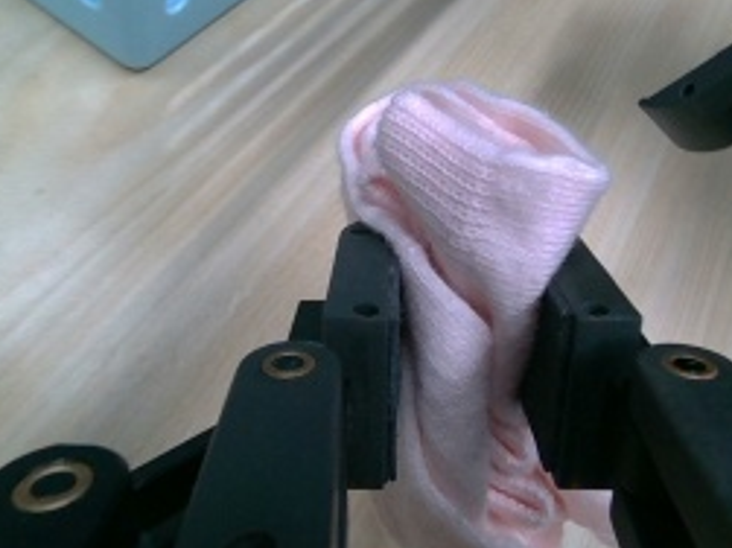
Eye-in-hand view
(1) camera to the rolled pink sock at pixel 479,185 longer than camera to pixel 112,351?
[A] Yes
[B] No
Solution: B
(2) camera to pixel 663,202 longer than camera to pixel 555,185?
[A] No
[B] Yes
Solution: B
(3) camera to pixel 106,377 longer than camera to pixel 447,543?
[A] Yes
[B] No
Solution: A
